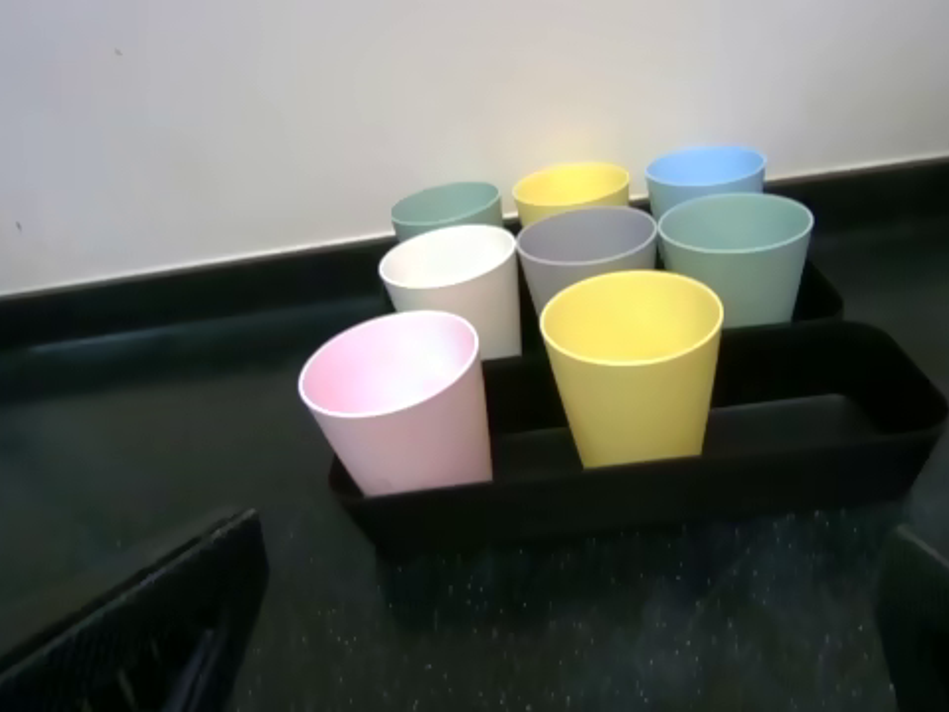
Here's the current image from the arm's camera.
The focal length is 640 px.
[INFO] the pink cup at pixel x=388, y=378 real width (centimeters): 7
[INFO] the black tray at pixel x=829, y=406 → the pink cup at pixel x=388, y=378 length (centimeters): 24
